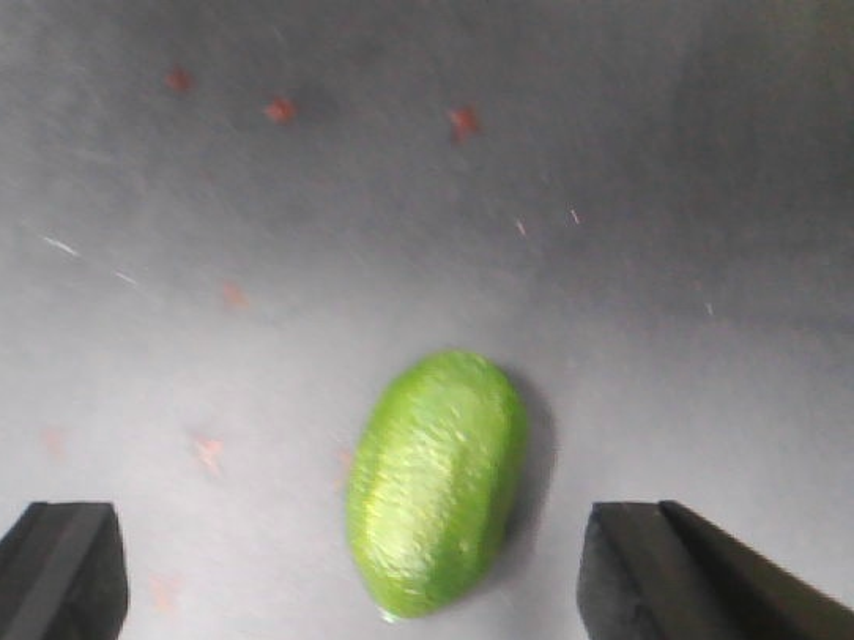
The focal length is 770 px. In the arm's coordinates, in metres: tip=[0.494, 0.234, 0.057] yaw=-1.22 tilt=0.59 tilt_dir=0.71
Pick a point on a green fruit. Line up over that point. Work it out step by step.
Green fruit: at (438, 456)
Spot straight below the gripper: (424, 520)
Error right in the image ≈ 0.003 m
Error up in the image ≈ 0.018 m
Image right, in the arm's axes = (cos(yaw), sin(yaw)) = (cos(-1.22), sin(-1.22)) = (0.344, -0.939)
Image up, in the arm's axes = (-sin(yaw), cos(yaw)) = (0.939, 0.344)
Move = error right · image right + error up · image up = 0.003 · (0.344, -0.939) + 0.018 · (0.939, 0.344) = (0.018, 0.003) m
Goal = tip + move = (0.494, 0.234) + (0.018, 0.003) = (0.512, 0.237) m
Distance to move = √(0.018² + 0.003²) = 0.018 m
Lined up already (within 0.02 m)? 0.018 < 0.02, so yes
